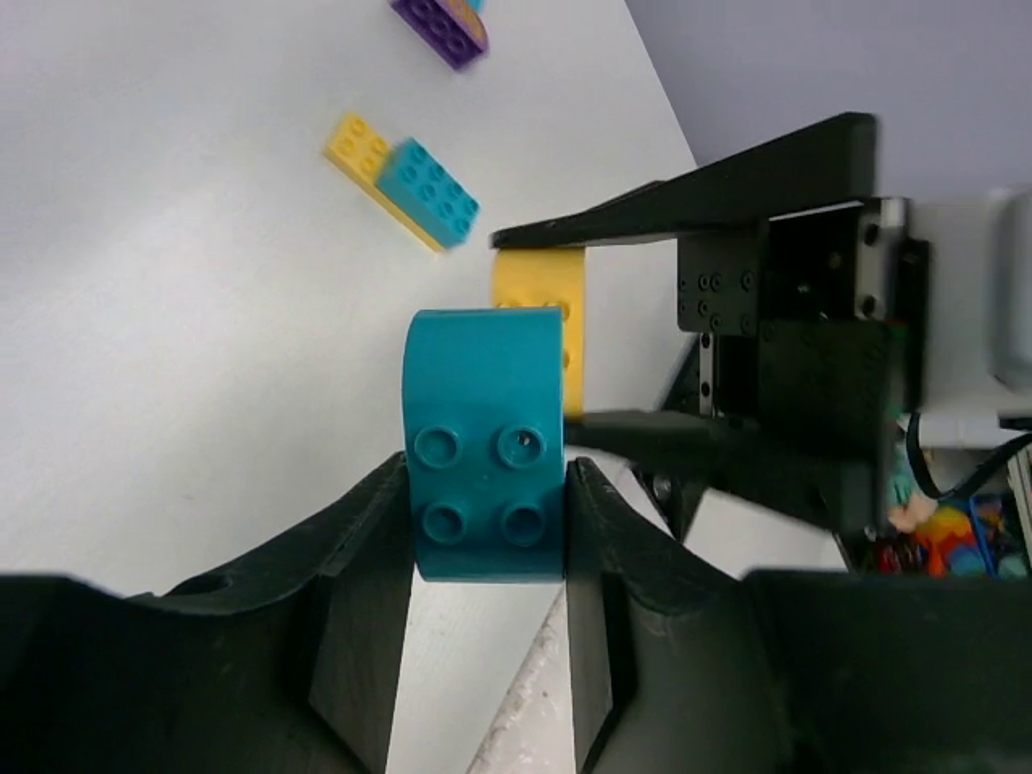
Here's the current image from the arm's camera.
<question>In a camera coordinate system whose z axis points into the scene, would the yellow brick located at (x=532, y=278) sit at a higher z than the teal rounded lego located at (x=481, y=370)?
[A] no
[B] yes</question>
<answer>[B]</answer>
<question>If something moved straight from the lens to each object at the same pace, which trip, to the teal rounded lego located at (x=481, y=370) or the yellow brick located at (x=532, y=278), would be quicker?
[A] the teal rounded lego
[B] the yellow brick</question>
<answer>[A]</answer>
